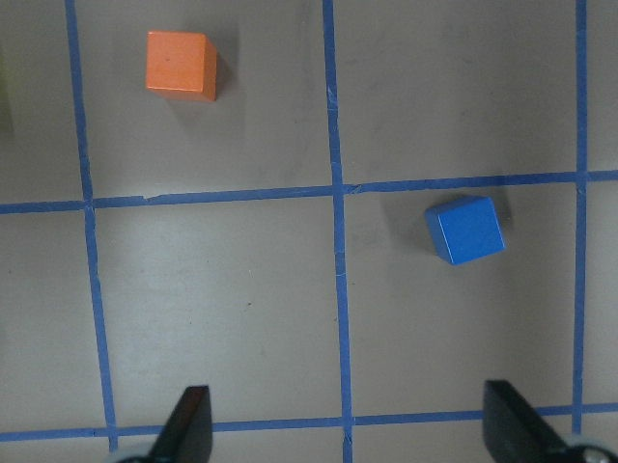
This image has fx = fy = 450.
i need the depth for the surface at (435,191)
In cm, please. No need to be exact.
44 centimeters from the camera.
Any idea how far the surface at (496,190) is from the surface at (94,198)? In cm, please. No need to be exact.
They're about 39 centimeters apart.
What depth does the camera see the surface at (13,404) at? In cm, please. No need to be exact.
I'd say 46 centimeters.
